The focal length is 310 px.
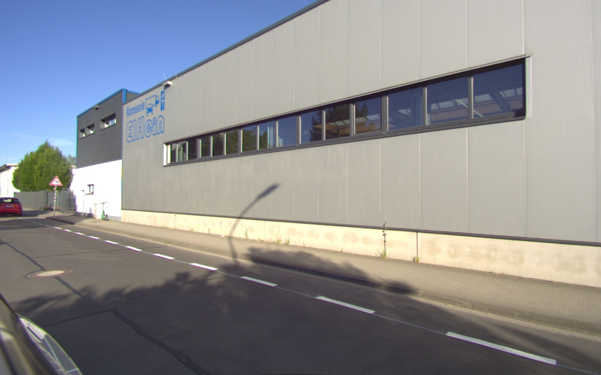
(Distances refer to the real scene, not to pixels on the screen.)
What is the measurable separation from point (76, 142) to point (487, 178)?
1202 inches

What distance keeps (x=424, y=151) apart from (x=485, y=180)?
1.40m

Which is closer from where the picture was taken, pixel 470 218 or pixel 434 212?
pixel 470 218

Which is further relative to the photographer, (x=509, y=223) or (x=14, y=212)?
(x=14, y=212)

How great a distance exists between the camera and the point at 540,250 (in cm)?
576

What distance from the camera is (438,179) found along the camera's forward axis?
7.01 meters

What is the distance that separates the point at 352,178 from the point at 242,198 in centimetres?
470

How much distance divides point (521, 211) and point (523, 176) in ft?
2.14

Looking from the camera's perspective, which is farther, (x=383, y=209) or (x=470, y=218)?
(x=383, y=209)

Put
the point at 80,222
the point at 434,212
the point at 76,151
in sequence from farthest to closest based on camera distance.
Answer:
the point at 76,151, the point at 80,222, the point at 434,212

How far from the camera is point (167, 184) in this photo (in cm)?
1551

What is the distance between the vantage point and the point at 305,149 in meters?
9.62

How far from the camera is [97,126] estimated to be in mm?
23081

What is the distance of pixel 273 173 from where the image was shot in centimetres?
1051

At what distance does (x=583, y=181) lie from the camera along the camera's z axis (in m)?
5.43

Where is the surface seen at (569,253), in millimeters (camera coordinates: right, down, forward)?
(4853, 1164, 5534)

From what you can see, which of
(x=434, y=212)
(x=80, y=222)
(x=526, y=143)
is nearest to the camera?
(x=526, y=143)

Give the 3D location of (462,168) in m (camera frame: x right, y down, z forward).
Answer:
(3.55, -0.36, 6.67)

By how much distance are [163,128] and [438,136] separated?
44.2ft

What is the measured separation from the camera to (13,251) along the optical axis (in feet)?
30.1

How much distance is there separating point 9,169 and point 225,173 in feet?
193

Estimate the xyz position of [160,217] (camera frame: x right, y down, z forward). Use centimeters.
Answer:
(-690, 156, 1594)

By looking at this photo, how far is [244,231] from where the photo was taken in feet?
37.7
